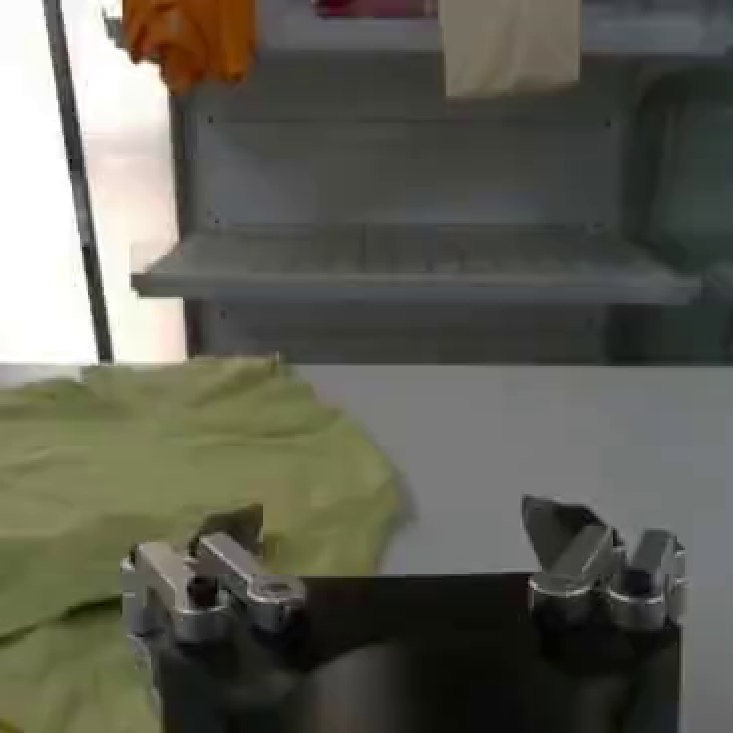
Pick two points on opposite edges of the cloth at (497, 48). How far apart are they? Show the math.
Actual span ≈ 18.8 cm
Endpoints: (445, 48), (578, 48)
Span in the image = 578 − 445 = 133 px
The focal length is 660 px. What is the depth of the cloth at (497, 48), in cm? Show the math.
Distance = focal length × actual span ÷ span in the image = 660 × 18.8 ÷ 133 = 93.3 cm
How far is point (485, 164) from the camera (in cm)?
133.6
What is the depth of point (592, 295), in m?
1.044
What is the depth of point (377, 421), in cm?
43.8
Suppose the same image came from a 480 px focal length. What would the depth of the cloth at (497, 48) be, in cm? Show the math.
Distance = focal length × actual span ÷ span in the image = 480 × 18.8 ÷ 133 = 67.8 cm
